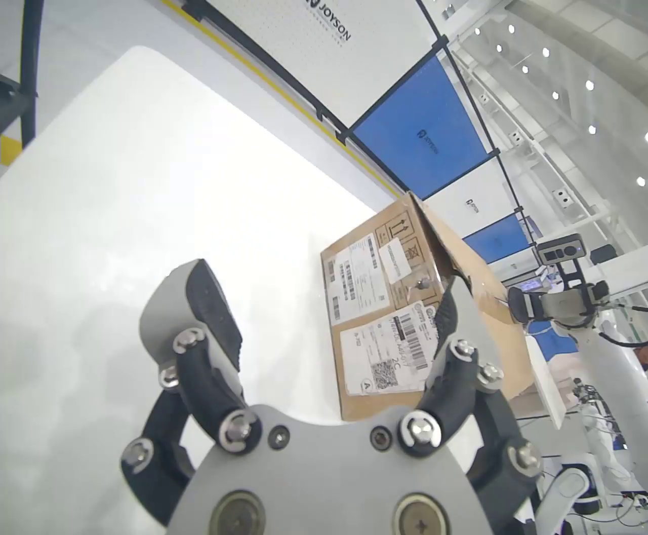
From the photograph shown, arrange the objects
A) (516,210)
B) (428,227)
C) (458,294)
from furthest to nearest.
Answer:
(516,210), (428,227), (458,294)

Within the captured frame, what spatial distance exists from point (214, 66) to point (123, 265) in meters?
1.908

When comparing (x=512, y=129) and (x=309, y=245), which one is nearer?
(x=309, y=245)

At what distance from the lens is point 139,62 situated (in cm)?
28.2

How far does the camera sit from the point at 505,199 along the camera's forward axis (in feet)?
11.249

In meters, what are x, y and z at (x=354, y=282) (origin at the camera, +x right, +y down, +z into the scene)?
(0.033, 0.019, 0.319)

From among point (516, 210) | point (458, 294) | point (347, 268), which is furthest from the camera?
point (516, 210)

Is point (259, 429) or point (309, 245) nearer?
point (259, 429)

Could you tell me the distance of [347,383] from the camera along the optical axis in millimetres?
290

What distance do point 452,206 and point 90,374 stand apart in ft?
13.135

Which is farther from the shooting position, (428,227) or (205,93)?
(205,93)

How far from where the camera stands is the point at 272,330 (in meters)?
0.271

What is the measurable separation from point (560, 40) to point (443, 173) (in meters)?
3.608

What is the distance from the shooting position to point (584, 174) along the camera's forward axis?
157.78 inches

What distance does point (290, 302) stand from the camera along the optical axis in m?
0.307

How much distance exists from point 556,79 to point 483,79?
1.278 meters

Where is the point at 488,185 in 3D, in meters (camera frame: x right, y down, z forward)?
(2.135, -1.116, 3.182)

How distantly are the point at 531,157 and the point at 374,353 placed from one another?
19.767 ft

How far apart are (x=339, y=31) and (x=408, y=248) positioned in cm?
228.2

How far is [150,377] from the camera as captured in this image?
0.177m

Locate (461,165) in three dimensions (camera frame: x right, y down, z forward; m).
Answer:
(1.604, -1.248, 2.901)

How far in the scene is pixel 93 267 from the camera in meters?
0.178

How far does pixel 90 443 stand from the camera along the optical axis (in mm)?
139
